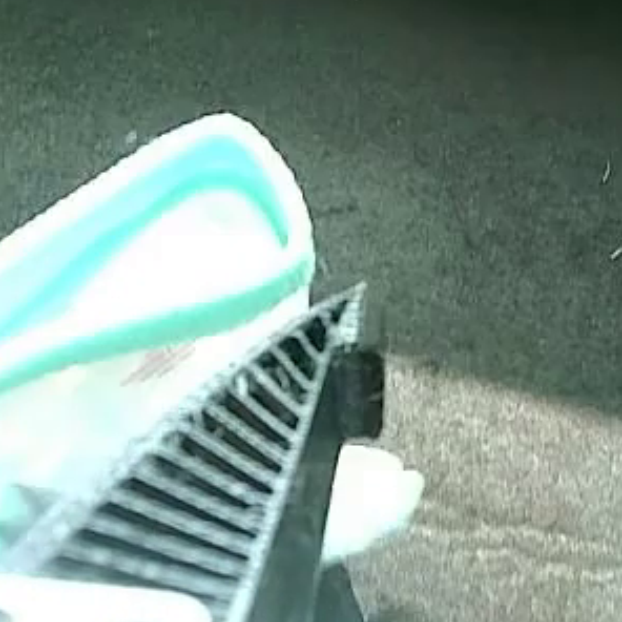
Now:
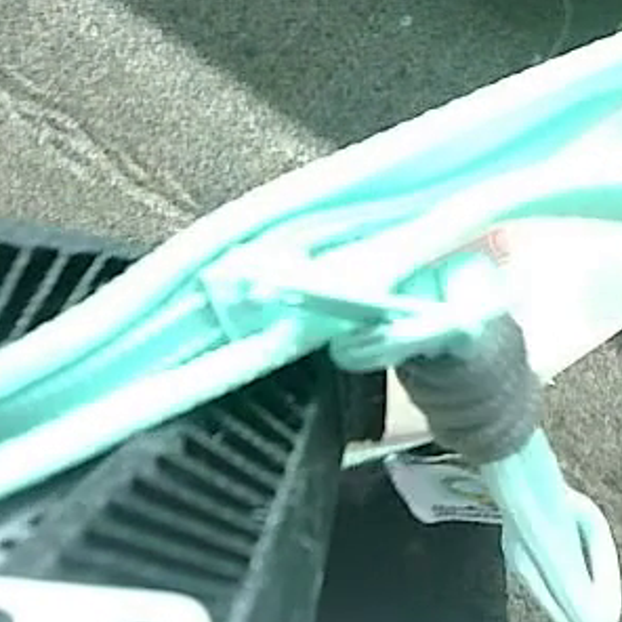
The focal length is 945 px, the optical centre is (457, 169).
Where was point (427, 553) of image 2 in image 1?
hidden
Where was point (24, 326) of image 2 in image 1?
out of view
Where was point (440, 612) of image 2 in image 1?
out of view
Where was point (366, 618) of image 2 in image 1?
out of view
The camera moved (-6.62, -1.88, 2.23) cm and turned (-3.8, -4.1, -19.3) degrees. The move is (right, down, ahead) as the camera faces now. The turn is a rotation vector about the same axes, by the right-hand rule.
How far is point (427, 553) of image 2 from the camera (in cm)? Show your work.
Same point in image 1: hidden, so can't triangulate
Depth by eye ≈ 29.6 cm
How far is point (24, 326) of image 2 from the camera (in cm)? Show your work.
Same point in image 1: out of view, so can't triangulate
Depth by eye ≈ 10.4 cm
